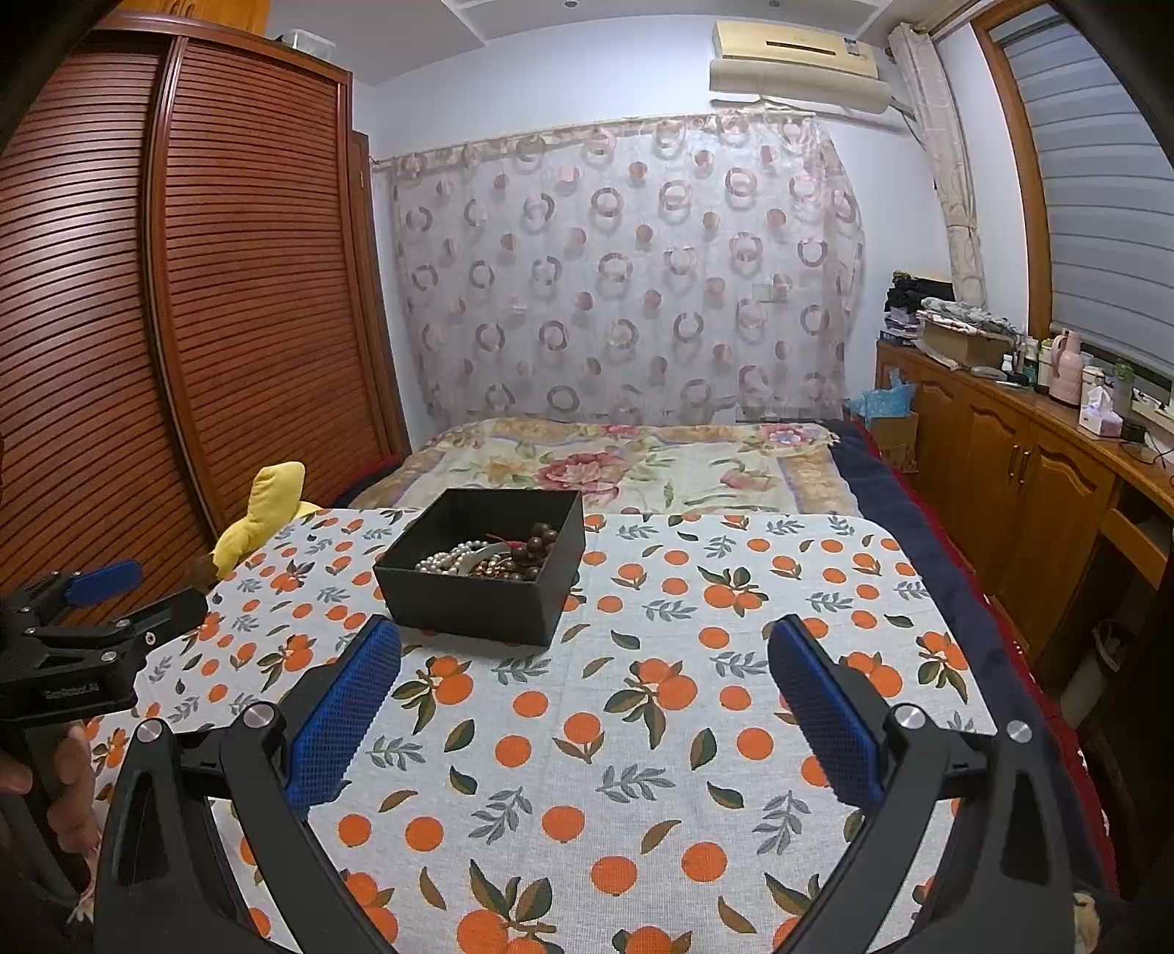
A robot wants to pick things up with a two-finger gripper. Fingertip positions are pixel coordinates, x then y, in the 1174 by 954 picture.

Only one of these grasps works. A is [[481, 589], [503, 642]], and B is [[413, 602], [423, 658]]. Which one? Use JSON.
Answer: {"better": "A", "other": "finger_hits_object"}

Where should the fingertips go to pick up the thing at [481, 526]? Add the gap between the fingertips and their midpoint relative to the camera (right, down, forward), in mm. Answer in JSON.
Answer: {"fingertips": [[544, 547], [602, 549]], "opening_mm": 47, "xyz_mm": [-9, 42, 358]}

